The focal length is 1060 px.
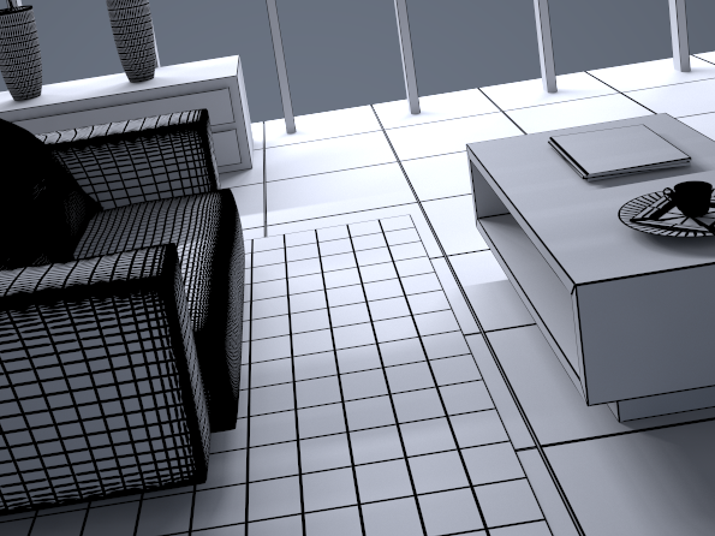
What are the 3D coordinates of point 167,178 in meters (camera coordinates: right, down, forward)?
(-0.64, -0.30, 3.56)

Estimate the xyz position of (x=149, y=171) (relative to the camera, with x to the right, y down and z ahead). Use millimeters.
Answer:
(-699, -322, 3536)

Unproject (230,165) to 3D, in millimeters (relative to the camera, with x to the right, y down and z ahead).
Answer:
(-594, -475, 4915)

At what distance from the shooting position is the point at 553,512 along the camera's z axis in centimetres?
224

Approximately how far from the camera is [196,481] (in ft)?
7.75

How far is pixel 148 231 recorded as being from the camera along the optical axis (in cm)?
328

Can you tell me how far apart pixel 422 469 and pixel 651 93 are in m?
3.33

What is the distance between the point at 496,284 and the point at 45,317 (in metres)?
1.55

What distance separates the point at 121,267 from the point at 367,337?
1.00 metres

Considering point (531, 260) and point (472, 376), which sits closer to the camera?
point (472, 376)

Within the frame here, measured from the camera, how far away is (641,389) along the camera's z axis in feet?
7.80

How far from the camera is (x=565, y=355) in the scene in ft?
8.27

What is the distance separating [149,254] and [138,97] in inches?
103

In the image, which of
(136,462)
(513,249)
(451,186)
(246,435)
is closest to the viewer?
(136,462)

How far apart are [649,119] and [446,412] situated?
1.30 metres

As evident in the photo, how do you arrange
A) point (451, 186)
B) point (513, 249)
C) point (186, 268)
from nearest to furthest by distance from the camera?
point (186, 268)
point (513, 249)
point (451, 186)

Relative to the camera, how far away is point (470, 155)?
3.34 meters

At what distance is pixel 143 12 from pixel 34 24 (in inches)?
20.9

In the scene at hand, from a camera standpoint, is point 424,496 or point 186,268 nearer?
point 424,496

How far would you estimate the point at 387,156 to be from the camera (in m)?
4.80

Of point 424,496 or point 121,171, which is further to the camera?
point 121,171

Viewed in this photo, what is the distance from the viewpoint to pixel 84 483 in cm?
234

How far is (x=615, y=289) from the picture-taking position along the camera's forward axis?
7.51ft
